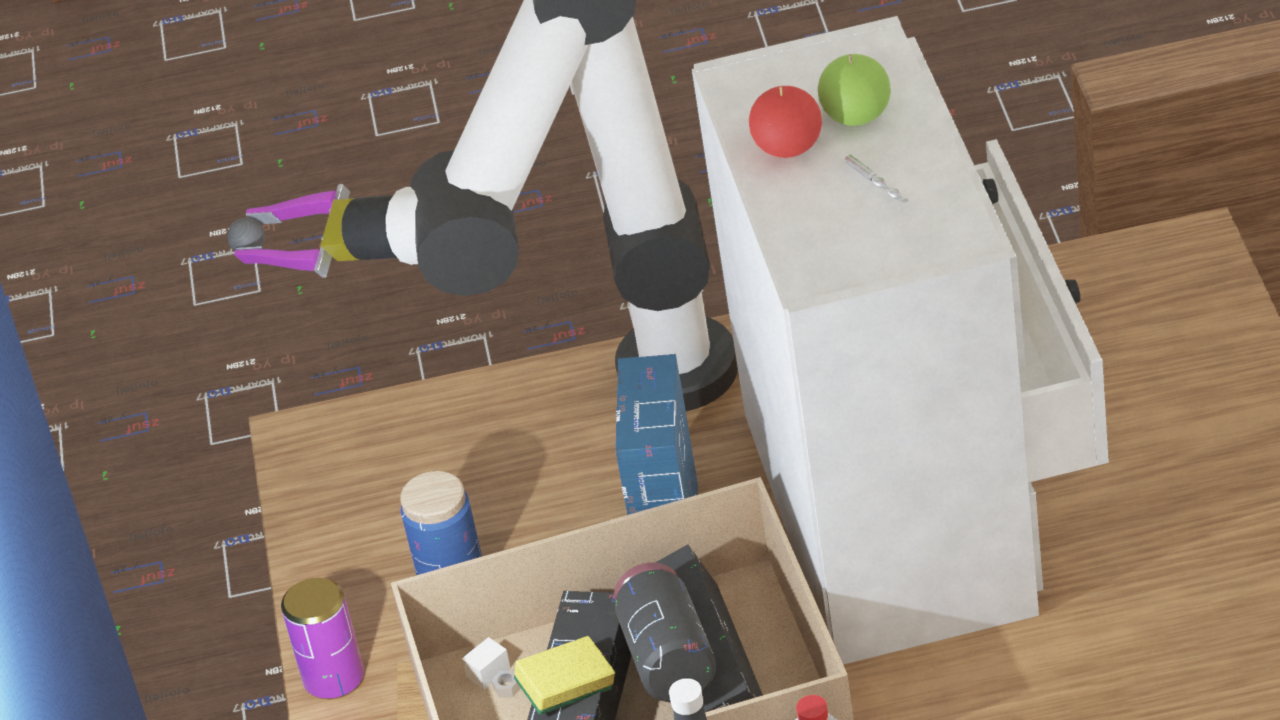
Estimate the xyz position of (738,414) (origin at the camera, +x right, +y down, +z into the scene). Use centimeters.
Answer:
(11.0, 6.1, 395.6)

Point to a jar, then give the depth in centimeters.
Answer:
(662,629), 349.1 centimeters

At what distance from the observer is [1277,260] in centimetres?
455.5

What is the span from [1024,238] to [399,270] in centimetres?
215.0

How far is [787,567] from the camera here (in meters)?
3.652

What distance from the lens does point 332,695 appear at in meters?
3.708

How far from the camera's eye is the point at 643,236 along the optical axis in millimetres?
3819

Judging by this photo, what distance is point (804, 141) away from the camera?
11.378ft

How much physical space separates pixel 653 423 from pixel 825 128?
37.1 centimetres

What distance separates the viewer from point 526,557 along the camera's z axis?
12.073ft

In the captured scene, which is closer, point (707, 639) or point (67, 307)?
point (707, 639)

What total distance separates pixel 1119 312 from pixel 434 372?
5.622ft

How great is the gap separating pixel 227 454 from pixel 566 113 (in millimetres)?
909

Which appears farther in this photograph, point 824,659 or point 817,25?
point 817,25

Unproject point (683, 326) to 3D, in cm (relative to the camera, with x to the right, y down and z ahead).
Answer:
(4.8, -3.7, 392.4)

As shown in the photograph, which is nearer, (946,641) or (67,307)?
(946,641)

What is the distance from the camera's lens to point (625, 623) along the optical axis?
3.547 m

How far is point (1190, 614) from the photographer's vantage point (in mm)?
3645
